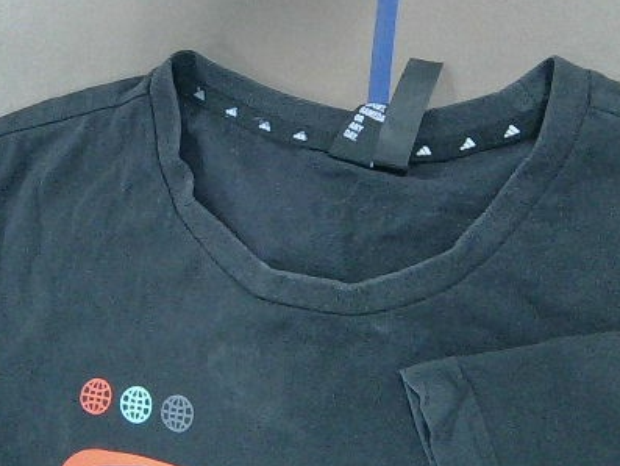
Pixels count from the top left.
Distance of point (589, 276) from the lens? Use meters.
0.308 m, roughly.
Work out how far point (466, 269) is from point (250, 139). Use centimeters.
approx 12.2 cm
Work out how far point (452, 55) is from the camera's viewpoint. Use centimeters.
Approximately 33.7 cm.
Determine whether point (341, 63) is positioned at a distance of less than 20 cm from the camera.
No
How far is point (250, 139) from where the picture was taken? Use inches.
Looks like 14.1 in.
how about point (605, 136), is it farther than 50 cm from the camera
No
